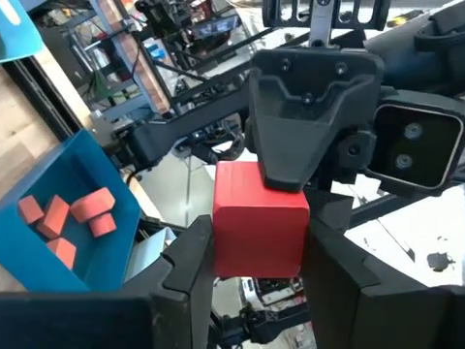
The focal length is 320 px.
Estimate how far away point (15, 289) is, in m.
0.359
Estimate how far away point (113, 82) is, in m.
2.462
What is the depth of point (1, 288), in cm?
34.3
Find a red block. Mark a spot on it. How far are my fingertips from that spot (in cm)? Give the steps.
Where the fingertips would meet: pixel (256, 232), depth ≈ 11.0 cm
Red block: pixel (261, 214), depth ≈ 9.3 cm
Ahead = object depth - fingertip depth = 9.3 - 11.0 = -1.7 cm
Right of the fingertips ≈ 0.0 cm
Down from the fingertips ≈ -0.8 cm
Distance = √(ahead² + right² + down²) = √((-1.7)² + 0.0² + (-0.8)²) = 1.9 cm
